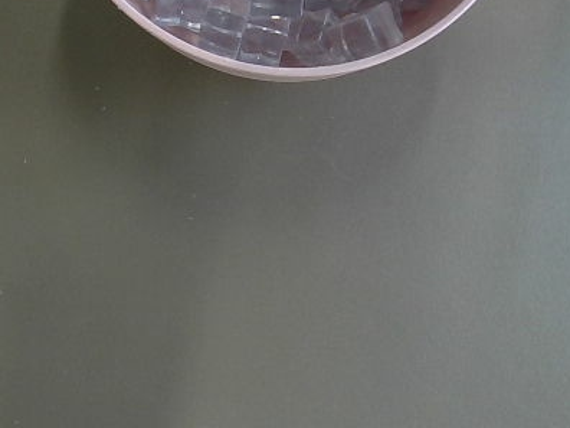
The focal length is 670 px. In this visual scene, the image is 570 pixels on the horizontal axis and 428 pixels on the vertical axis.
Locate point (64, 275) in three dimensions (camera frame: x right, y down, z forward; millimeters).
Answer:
(-114, 32, 339)

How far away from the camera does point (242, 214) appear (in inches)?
13.73

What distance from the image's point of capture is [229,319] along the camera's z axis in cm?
34.5

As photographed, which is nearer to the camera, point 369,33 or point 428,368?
point 369,33

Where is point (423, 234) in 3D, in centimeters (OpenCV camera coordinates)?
(7.3, 1.0, 35.6)

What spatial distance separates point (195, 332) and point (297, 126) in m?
0.120

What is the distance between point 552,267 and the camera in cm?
36.1

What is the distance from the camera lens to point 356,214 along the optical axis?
0.354 metres

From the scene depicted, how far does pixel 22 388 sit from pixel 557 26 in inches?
13.48

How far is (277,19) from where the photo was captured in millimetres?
300

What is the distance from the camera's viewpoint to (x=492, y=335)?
35.6 cm

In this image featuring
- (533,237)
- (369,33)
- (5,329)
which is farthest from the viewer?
(533,237)

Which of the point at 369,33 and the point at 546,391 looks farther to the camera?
the point at 546,391

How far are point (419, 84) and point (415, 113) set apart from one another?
1.6 cm

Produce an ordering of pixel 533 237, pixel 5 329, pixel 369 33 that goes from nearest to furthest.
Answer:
pixel 369 33
pixel 5 329
pixel 533 237

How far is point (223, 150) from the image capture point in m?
0.350

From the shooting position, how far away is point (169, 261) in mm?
344

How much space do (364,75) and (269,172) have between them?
7.4 centimetres

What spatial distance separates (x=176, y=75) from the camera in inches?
13.80

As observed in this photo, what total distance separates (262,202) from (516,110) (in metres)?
0.146

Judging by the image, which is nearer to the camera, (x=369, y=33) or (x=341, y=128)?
(x=369, y=33)

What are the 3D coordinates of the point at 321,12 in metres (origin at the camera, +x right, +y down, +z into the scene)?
(0.017, -0.091, 0.298)

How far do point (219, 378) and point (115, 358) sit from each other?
5.4 centimetres
